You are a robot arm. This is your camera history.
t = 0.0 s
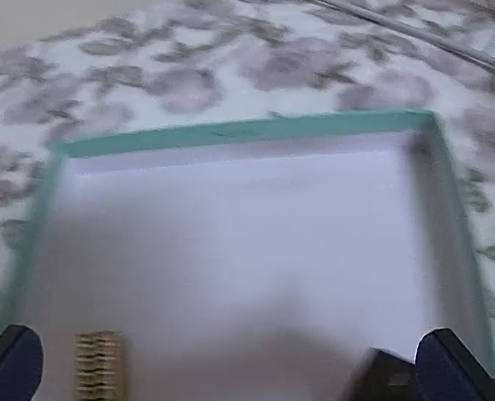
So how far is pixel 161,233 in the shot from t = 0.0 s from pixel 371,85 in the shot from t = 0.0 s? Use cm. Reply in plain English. In the real scene, pixel 161,233 in the shot from t = 0.0 s and pixel 371,85 in the shot from t = 0.0 s are separated by 17.3 cm, point to point.
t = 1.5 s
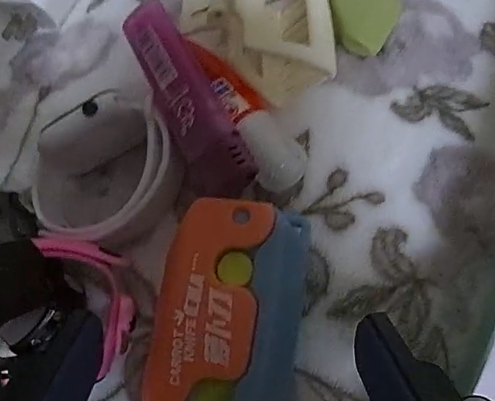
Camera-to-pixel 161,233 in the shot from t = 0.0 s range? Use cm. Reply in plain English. Pixel 161,233 in the shot from t = 0.0 s has a depth from the camera of 25.0 cm.
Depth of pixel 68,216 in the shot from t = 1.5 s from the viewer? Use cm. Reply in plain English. Pixel 68,216 in the shot from t = 1.5 s sits 17.0 cm from the camera.
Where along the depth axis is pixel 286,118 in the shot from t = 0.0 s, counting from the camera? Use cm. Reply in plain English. Pixel 286,118 in the shot from t = 0.0 s appears at a camera distance of 25.0 cm.
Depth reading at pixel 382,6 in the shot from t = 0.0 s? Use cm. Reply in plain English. Pixel 382,6 in the shot from t = 0.0 s has a depth from the camera of 35.7 cm.
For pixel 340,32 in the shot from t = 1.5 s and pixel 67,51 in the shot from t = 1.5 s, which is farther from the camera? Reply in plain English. Ranking pixel 340,32 in the shot from t = 1.5 s and pixel 67,51 in the shot from t = 1.5 s by depth, the farther comes out as pixel 67,51 in the shot from t = 1.5 s.
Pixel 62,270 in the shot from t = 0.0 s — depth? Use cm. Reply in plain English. The camera sees pixel 62,270 in the shot from t = 0.0 s at a depth of 24.6 cm.
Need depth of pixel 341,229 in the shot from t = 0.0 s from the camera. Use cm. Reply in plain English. From where the picture was taken, pixel 341,229 in the shot from t = 0.0 s is about 23.5 cm away.
